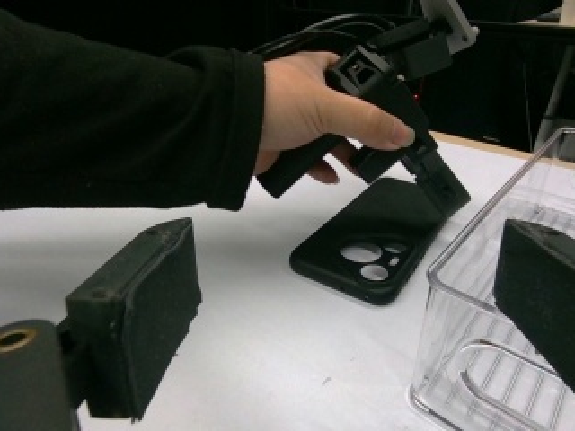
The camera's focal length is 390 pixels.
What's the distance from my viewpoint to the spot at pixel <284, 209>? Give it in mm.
~345 mm
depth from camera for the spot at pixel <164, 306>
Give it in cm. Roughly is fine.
~8 cm
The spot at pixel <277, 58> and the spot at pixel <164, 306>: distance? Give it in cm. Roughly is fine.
~21 cm
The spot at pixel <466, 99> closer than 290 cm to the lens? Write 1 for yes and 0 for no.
1
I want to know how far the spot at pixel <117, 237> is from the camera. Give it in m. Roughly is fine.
~0.31 m
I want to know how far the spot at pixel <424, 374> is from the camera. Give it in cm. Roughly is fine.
~17 cm
